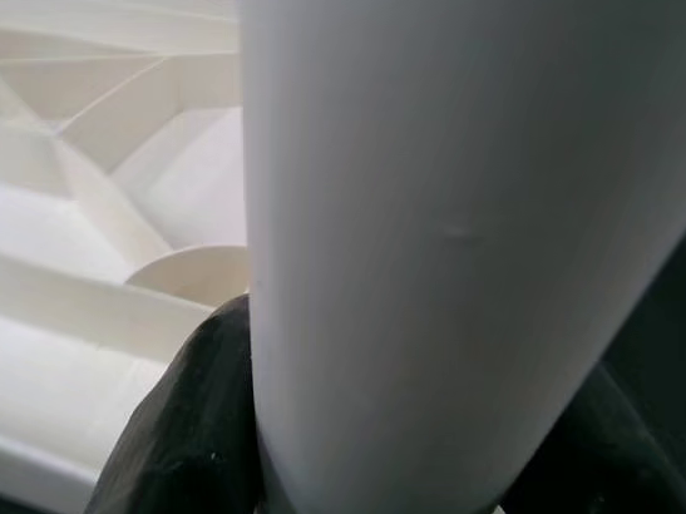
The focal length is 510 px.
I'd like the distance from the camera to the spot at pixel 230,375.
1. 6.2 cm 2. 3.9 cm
1
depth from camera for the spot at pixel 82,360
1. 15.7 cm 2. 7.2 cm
1
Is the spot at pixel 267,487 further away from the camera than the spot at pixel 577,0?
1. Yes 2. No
1
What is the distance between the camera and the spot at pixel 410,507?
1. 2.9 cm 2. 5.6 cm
2
